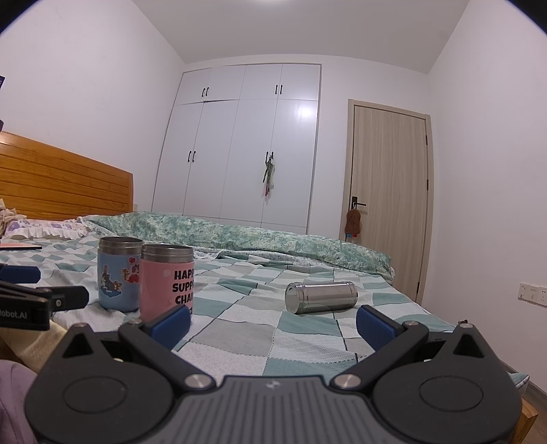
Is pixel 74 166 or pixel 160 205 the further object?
pixel 160 205

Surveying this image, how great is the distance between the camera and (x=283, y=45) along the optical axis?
2136mm

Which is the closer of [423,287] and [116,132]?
[116,132]

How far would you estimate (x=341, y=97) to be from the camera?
2183 mm

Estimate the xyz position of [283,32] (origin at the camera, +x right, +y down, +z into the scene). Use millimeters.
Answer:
(101, -2224, 1934)

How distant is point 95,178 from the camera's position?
1.59 metres

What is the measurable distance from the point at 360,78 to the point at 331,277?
2.38 meters

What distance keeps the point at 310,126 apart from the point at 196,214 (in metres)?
1.42

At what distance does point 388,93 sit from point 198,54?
223.9 centimetres

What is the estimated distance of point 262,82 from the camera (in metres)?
2.31

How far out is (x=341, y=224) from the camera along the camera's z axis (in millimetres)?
2206

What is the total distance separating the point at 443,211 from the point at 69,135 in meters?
3.12

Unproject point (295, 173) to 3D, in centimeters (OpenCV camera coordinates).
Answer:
(19.9, -67.9, 226.8)

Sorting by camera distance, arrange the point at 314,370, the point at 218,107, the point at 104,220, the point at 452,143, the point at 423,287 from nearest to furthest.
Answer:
the point at 314,370 < the point at 104,220 < the point at 452,143 < the point at 423,287 < the point at 218,107

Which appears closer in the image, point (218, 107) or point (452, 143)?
point (452, 143)

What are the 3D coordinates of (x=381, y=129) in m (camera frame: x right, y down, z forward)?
(1.040, -1.142, 2.123)

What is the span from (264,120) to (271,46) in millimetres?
976

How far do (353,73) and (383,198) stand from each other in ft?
4.66

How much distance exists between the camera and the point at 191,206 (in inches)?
96.26

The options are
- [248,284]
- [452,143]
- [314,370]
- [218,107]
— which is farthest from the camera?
[218,107]

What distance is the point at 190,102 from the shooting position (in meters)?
2.46

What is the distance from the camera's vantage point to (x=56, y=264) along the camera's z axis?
0.46 metres

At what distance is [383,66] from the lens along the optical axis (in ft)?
6.87
